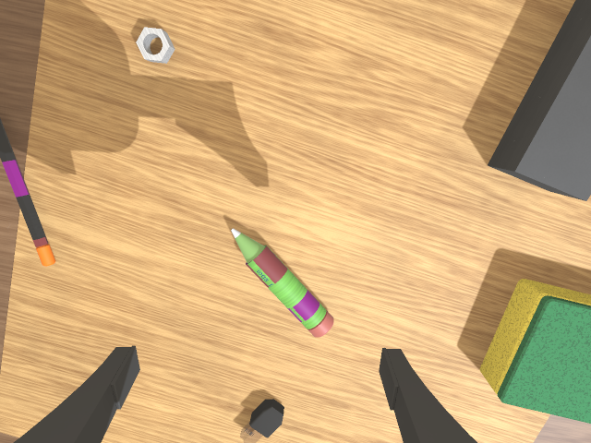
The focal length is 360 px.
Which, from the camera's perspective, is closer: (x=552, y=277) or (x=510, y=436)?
(x=552, y=277)

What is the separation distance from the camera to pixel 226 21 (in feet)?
0.649

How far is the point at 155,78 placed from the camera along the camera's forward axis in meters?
0.207

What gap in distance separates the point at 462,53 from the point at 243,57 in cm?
12.1

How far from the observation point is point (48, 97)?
212mm

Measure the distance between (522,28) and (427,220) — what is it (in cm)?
11.5

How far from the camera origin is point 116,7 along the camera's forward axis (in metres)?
0.198

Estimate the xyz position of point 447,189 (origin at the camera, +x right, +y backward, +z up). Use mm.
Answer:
(92, -216, 19)

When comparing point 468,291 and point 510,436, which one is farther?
point 510,436

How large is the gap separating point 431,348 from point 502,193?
11.2 cm

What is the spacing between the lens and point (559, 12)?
190mm

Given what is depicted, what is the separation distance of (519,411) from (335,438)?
133mm

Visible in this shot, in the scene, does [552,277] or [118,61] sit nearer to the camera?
[118,61]

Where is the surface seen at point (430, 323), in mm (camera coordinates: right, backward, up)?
(91, -240, -68)

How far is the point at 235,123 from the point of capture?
0.694 ft

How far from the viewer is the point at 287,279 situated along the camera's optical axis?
8.64 inches

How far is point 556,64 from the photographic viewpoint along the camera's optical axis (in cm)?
18.4

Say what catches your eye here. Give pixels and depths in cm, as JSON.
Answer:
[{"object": "plug", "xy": [263, 421], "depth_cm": 24.9}, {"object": "marker", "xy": [284, 285], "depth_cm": 21.8}, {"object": "nut", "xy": [147, 41], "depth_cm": 19.8}, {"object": "block", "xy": [555, 116], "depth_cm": 17.6}, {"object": "pencil", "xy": [24, 199], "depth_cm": 22.2}]
